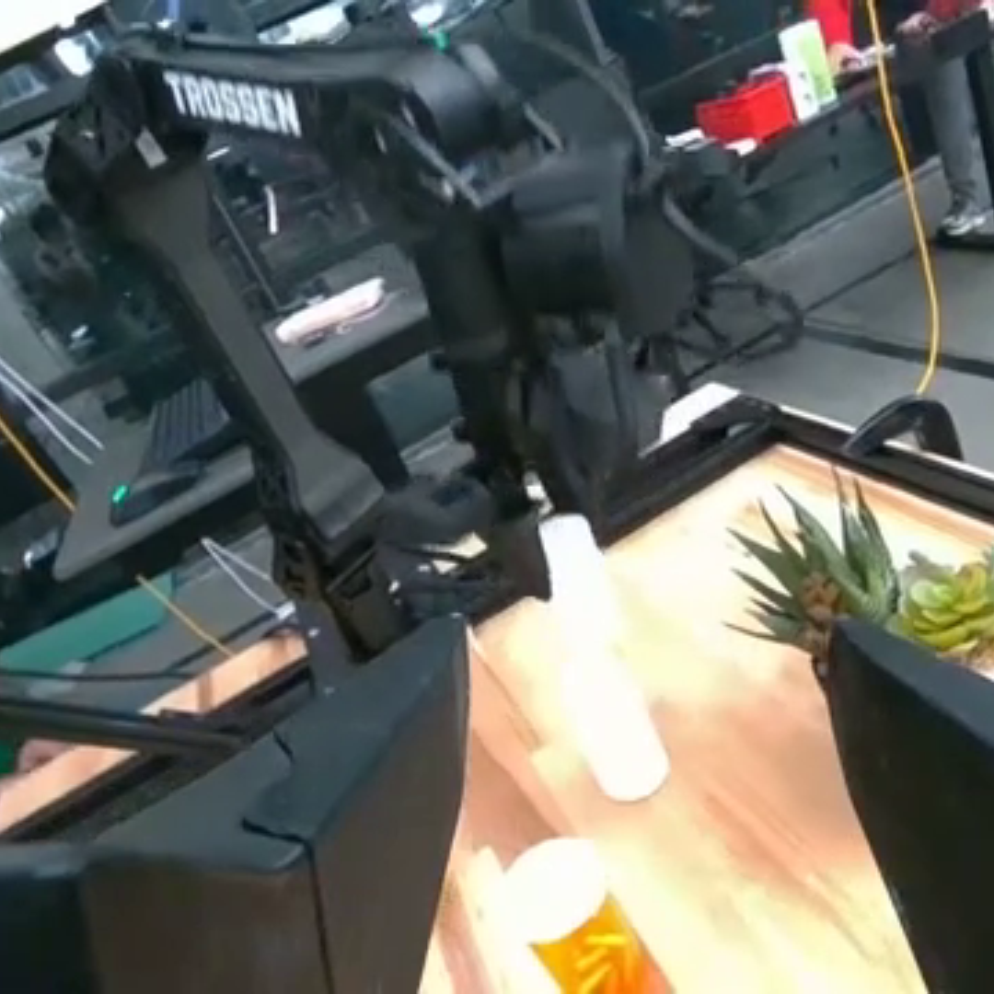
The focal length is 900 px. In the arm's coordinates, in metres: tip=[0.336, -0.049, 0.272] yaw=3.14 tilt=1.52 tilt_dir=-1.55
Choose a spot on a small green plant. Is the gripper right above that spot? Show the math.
Small green plant: pixel (832, 578)
Spot straight below the gripper: below the image
Error right in the image ≈ 0.039 m
Error up in the image ≈ 0.268 m
Image right, in the arm's axes = (cos(yaw), sin(yaw)) = (cos(3.14), sin(3.14)) = (-1.000, 0.002)
Image up, in the arm's axes = (-sin(yaw), cos(yaw)) = (-0.002, -1.000)
Move = error right · image right + error up · image up = 0.039 · (-1.000, 0.002) + 0.268 · (-0.002, -1.000) = (-0.040, -0.268) m
New position = tip + move = (0.336, -0.049) + (-0.040, -0.268) = (0.296, -0.317) m
Length of the move = √((-0.040)² + (-0.268)²) = 0.271 m
Lined up (within 0.02 m)? 0.271 ≥ 0.02, so no
